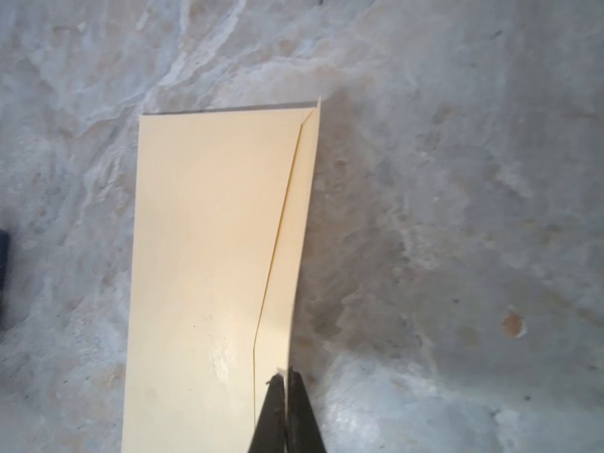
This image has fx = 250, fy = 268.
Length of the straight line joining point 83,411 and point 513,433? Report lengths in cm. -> 25.7 cm
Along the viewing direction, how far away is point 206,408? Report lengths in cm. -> 13.7 cm
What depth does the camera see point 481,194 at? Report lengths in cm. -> 10.5 cm
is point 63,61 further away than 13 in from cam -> no
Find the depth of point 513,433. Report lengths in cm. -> 10.0 cm
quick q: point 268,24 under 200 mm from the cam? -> yes
